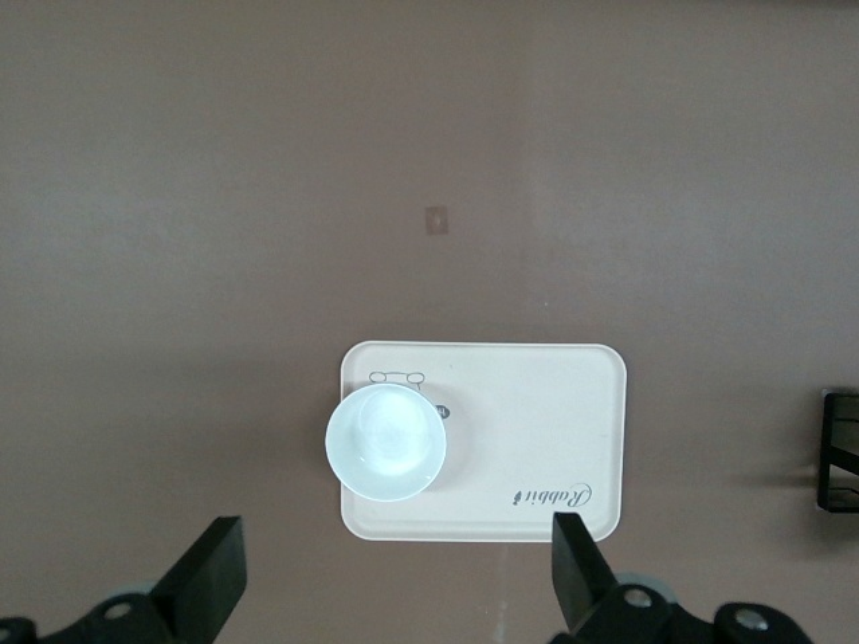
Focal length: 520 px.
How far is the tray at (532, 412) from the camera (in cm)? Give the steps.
Physical size ≈ 21.9 cm
Edge pixels: (480, 541), (483, 344)
Apparent size = √((483 − 480)² + (541 − 344)²) = 197 px
Depth = focal length × physical size ÷ apparent size = 520 × 21.9 ÷ 197 = 57.8 cm
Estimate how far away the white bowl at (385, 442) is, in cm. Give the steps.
Physical size ≈ 11.7 cm
Edge pixels: (326, 442), (444, 442)
Apparent size = 444 − 326 = 118 px
Depth = focal length × physical size ÷ apparent size = 520 × 11.7 ÷ 118 = 51.6 cm
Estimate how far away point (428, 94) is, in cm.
54.4
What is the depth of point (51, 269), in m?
0.558
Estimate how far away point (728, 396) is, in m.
0.567
